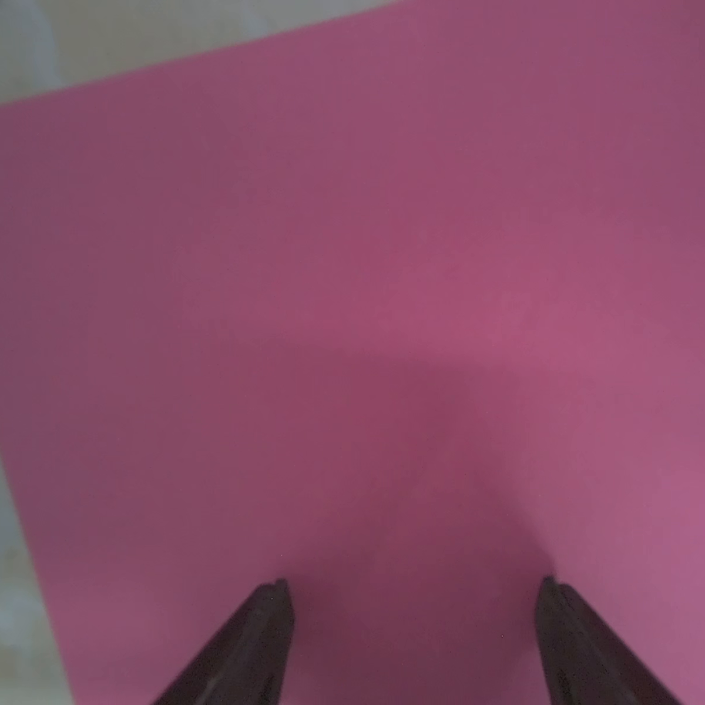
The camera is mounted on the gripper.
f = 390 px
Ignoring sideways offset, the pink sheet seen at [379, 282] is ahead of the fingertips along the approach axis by 2.1cm.
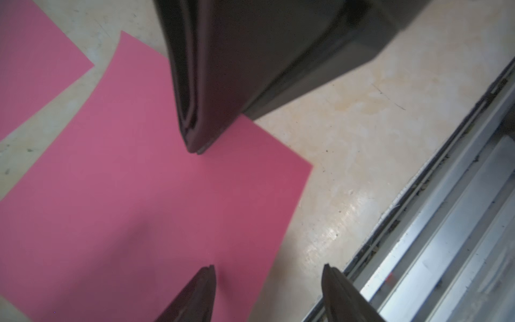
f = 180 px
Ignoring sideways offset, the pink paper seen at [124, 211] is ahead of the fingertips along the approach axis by 3.8cm.
